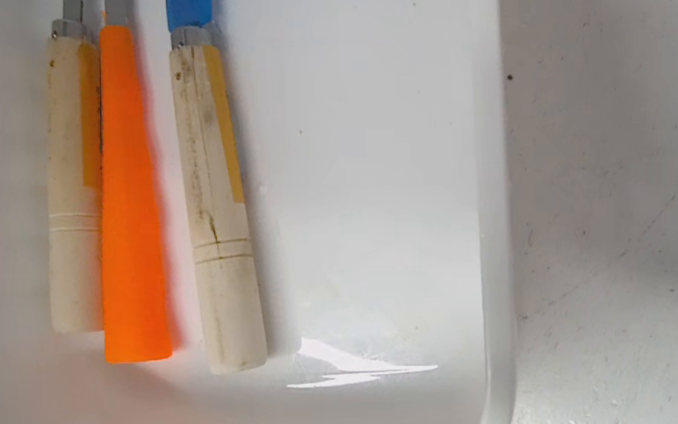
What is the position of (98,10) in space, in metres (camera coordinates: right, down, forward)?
(-0.108, -0.086, 0.290)

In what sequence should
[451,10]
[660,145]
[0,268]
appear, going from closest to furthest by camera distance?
[660,145], [451,10], [0,268]

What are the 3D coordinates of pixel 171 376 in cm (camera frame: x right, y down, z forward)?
(-7.3, 6.9, 26.6)

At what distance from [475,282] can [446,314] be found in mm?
16

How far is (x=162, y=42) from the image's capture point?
0.276 m

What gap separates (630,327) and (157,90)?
0.710ft

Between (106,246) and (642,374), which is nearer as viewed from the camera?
(642,374)

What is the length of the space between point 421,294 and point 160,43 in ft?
0.520

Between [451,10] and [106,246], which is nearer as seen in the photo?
[451,10]

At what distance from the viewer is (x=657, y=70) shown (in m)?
0.189

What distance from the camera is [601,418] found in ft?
0.636

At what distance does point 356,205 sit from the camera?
0.232m

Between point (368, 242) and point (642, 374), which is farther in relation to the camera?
point (368, 242)

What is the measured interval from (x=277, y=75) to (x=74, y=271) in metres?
0.123

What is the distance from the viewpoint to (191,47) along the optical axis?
25.2 cm

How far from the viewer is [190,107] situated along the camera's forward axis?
24.7cm

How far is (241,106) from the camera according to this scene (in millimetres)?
256

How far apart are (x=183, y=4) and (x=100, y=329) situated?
0.139 metres

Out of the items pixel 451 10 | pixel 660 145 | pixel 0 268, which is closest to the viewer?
pixel 660 145

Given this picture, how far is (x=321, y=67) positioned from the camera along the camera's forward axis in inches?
9.46

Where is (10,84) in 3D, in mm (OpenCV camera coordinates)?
(-146, -52, 285)

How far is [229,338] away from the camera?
24.0 centimetres

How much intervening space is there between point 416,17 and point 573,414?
0.146 m
